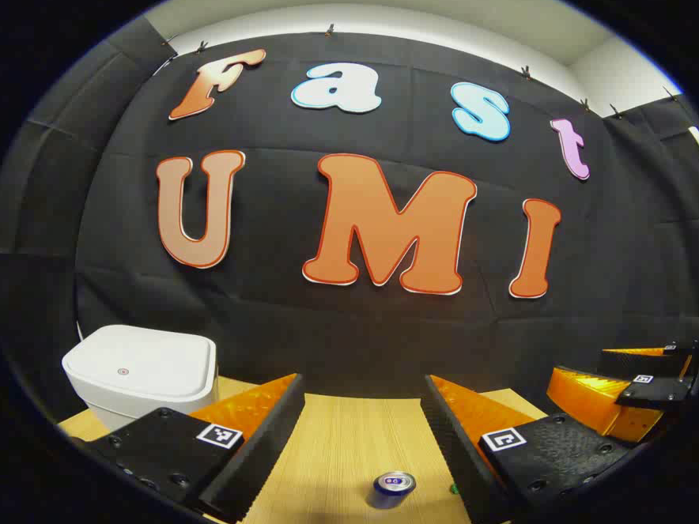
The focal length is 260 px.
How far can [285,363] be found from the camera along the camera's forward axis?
2.039ft

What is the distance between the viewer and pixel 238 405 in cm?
10.0

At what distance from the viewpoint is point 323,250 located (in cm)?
56.3

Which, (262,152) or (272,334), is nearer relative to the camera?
(262,152)

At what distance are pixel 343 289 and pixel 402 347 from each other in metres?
0.233

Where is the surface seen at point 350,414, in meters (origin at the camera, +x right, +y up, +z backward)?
(-0.003, -0.484, -0.588)

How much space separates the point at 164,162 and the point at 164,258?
32.6 centimetres

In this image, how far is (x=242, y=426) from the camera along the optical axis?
3.12 inches

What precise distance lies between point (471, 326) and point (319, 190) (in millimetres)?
542

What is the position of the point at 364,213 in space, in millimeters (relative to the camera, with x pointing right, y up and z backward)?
(33, 120, -545)

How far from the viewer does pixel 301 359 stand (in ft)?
2.025

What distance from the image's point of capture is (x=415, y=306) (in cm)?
58.2

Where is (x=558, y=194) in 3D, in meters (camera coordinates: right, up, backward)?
(0.616, 0.227, -0.532)

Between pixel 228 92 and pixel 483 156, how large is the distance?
78.6 centimetres

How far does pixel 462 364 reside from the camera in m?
0.609

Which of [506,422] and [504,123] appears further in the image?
[504,123]

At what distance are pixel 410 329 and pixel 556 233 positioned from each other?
52.3 cm

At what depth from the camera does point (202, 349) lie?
34.2 cm

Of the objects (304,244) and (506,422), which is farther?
(304,244)

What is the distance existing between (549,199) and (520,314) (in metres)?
0.386

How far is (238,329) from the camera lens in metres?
0.605
